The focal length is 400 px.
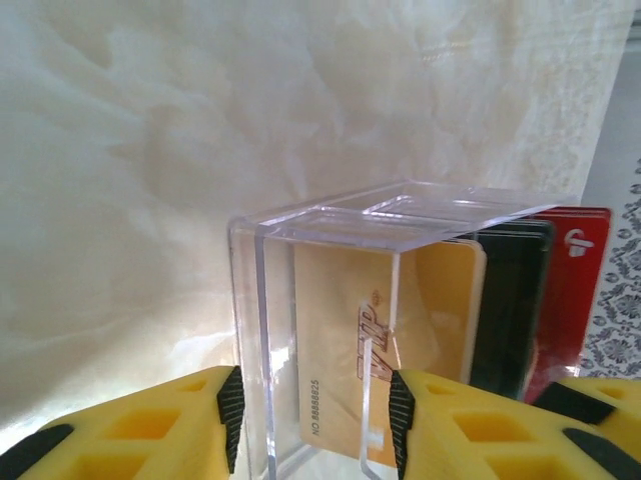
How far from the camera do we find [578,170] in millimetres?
427

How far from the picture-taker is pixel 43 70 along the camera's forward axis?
0.076 meters

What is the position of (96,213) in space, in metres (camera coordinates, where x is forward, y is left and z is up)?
(0.089, 0.049, 0.007)

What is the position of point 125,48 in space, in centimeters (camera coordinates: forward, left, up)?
(8.6, 4.1, 4.3)

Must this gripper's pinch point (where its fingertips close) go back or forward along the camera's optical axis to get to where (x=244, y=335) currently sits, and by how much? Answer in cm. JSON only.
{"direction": "forward", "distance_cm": 3.6}

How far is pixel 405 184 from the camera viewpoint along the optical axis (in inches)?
7.08

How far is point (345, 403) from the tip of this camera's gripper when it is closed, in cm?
4.3

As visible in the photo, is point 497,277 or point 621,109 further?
point 621,109

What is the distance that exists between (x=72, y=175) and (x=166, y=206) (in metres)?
0.023

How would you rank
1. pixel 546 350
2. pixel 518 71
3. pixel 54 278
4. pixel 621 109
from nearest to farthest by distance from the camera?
pixel 54 278 → pixel 546 350 → pixel 518 71 → pixel 621 109

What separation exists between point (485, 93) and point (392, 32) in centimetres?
9.6

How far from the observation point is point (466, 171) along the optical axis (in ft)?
0.732

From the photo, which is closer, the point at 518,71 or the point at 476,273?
the point at 476,273

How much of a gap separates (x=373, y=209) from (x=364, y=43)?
0.060 metres

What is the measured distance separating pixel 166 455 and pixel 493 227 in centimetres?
11.3

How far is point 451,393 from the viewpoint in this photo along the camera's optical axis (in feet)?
0.249

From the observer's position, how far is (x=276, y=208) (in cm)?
12.7

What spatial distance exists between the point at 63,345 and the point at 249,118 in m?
0.075

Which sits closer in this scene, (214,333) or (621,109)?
(214,333)

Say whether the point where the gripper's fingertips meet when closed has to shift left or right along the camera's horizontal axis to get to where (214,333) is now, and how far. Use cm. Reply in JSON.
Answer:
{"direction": "left", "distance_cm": 3.1}

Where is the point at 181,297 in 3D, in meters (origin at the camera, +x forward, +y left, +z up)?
(0.109, 0.037, -0.015)

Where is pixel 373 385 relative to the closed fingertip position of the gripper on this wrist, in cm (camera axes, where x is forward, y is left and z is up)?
(3.0, -1.8, -1.0)

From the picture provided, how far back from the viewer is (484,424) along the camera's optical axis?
0.233 feet

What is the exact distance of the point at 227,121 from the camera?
0.354ft

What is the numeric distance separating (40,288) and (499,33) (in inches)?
9.57

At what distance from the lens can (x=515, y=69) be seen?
0.243 m

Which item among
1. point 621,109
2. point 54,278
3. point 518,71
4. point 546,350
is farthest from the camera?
point 621,109
